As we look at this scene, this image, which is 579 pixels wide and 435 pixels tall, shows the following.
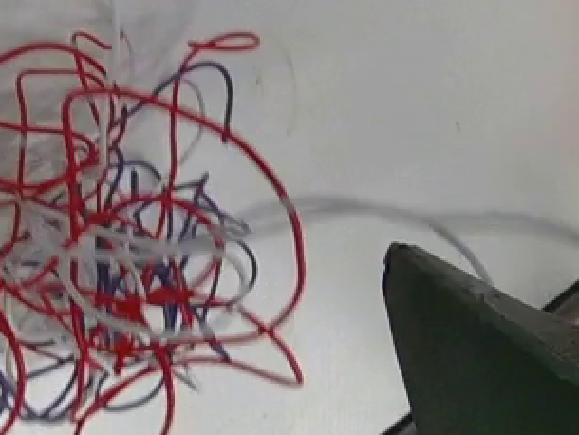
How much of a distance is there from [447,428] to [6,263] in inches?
6.16

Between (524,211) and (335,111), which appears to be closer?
(335,111)

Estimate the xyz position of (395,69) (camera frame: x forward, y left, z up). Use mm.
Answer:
(336, -46, 66)

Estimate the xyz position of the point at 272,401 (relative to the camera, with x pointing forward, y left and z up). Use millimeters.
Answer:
(356, 9, -86)

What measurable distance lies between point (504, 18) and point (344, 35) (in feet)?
0.377

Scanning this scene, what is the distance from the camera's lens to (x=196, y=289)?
29.3 cm

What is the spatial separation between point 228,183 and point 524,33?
199mm

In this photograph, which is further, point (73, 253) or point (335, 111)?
point (335, 111)

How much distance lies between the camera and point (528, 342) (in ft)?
0.324

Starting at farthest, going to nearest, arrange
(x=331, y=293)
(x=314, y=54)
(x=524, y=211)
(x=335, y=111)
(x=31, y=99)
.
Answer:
(x=524, y=211), (x=331, y=293), (x=335, y=111), (x=314, y=54), (x=31, y=99)

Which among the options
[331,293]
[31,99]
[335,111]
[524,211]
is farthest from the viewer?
[524,211]

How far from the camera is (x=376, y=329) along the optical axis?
0.397 metres

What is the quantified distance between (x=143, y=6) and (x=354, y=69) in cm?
11.1

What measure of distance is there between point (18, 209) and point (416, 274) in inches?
5.52

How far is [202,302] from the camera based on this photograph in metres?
0.297

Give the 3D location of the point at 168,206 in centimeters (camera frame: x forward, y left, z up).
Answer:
(27.0, 4.5, 0.4)

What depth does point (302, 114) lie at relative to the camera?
0.996ft

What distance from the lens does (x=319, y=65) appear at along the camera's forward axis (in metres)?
0.301

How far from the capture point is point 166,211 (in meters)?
0.270

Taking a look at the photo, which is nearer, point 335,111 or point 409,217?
point 335,111

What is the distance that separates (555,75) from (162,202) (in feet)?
0.874

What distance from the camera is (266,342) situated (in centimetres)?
33.7

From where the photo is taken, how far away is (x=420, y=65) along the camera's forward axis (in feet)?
1.140
